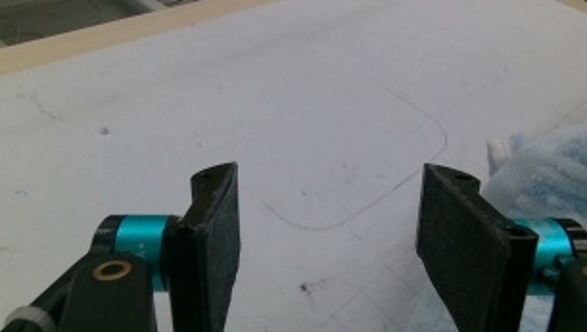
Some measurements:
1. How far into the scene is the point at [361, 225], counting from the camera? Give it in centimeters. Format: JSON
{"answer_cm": 22.2}
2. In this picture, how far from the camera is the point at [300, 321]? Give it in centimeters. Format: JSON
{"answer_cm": 17.9}
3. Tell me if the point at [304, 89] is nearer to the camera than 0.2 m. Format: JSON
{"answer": false}
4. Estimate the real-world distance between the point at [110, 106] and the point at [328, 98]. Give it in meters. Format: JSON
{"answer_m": 0.149}
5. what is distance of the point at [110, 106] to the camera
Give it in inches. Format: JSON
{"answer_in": 10.7}
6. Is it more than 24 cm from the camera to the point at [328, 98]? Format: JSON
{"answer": true}
